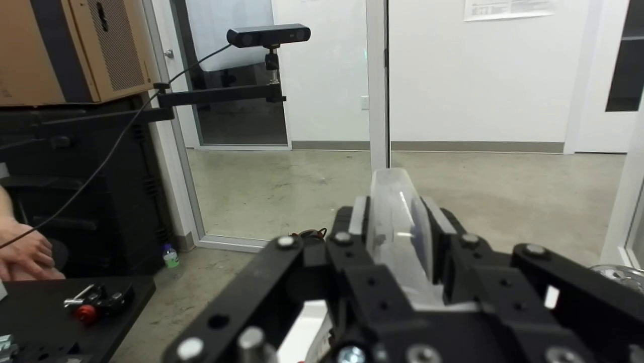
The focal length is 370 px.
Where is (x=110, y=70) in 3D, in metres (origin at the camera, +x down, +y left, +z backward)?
(-0.414, 0.786, -1.374)

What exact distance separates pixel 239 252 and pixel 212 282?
28.9 centimetres

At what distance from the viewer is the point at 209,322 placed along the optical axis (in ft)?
0.283

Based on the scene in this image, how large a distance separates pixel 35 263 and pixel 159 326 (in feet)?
2.606

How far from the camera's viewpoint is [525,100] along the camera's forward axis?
305.2 cm

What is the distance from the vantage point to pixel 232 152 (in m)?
3.955

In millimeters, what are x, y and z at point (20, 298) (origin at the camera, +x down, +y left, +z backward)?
(180, 467, -574)

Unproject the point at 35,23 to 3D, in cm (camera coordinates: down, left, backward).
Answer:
(-52.4, 94.9, -122.5)

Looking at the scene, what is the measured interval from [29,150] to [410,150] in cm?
284.2

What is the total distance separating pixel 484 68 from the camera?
3.042 m

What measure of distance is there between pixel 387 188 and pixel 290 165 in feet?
10.806

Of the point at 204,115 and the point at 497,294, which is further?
the point at 204,115

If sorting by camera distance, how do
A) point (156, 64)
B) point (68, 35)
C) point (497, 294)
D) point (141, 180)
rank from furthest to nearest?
1. point (141, 180)
2. point (156, 64)
3. point (68, 35)
4. point (497, 294)

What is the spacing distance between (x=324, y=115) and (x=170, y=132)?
1388mm

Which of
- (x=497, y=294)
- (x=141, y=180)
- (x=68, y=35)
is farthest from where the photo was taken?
(x=141, y=180)

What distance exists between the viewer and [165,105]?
2.914ft

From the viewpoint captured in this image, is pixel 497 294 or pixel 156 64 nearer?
pixel 497 294

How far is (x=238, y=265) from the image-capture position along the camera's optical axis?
2.079 meters

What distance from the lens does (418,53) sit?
10.266 feet

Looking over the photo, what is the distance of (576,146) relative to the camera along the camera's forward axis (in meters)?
3.082

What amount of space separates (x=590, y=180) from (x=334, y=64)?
6.830 ft

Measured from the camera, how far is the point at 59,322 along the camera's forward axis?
513mm

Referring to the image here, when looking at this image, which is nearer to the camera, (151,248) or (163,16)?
(163,16)
